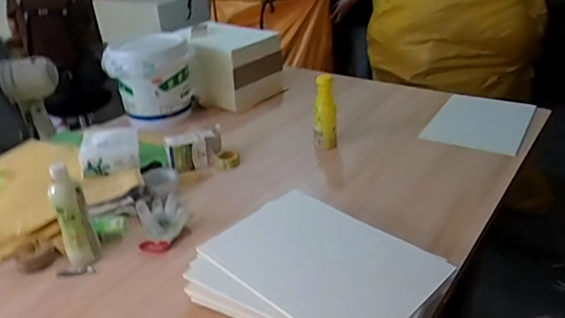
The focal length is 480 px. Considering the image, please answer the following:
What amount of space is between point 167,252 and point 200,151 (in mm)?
343

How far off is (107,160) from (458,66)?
66.34 inches

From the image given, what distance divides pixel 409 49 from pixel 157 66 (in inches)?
50.22

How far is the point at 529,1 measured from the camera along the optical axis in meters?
1.739

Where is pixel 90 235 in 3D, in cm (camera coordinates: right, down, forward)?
(-37.1, 14.9, 91.9)

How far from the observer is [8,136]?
4.532 feet

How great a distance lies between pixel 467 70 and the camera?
7.279ft

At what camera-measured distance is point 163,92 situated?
4.611 ft

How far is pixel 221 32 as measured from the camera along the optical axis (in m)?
1.626

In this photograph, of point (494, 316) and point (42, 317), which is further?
point (494, 316)

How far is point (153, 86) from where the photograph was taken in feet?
4.521

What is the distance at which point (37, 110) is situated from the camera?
141.2 cm

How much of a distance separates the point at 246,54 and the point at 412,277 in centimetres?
107.3

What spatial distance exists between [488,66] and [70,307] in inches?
79.70

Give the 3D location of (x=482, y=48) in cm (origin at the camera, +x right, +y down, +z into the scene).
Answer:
(86.3, -47.7, 205.7)

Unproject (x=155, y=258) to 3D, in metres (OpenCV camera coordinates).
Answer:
(-0.248, 0.195, 0.930)

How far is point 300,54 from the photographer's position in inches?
96.05

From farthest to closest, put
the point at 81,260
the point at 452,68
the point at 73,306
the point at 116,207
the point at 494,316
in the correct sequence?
the point at 452,68, the point at 494,316, the point at 116,207, the point at 81,260, the point at 73,306

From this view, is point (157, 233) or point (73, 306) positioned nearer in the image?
point (73, 306)

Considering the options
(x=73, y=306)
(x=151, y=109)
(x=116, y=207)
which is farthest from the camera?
(x=151, y=109)

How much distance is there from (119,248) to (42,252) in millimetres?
151

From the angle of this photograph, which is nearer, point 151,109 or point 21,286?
point 21,286

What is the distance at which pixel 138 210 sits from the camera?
106.5 cm
